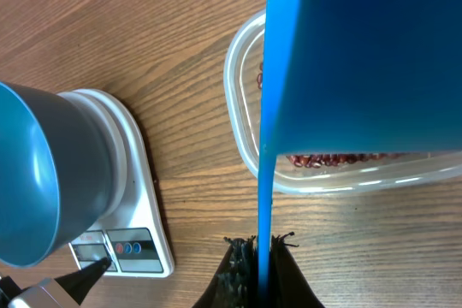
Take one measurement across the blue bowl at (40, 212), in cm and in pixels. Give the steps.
Actual size ≈ 13.3 cm
Edge pixels: (53, 95), (53, 250)
Size in the image = 250 - 95 = 155 px
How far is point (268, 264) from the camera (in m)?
0.074
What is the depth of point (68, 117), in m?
0.239
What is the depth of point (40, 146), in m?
0.303
